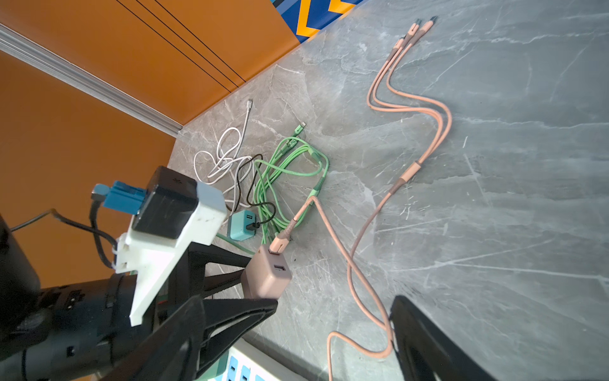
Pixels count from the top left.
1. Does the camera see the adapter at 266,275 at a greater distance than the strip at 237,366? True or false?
false
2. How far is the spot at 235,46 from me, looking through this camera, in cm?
Depth: 52.7 cm.
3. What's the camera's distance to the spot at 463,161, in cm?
I'd say 20.6 cm.
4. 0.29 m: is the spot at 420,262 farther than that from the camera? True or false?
false
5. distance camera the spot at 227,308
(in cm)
It's roughly 16.5 cm from the lens.
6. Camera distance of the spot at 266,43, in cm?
About 51.1 cm from the camera.
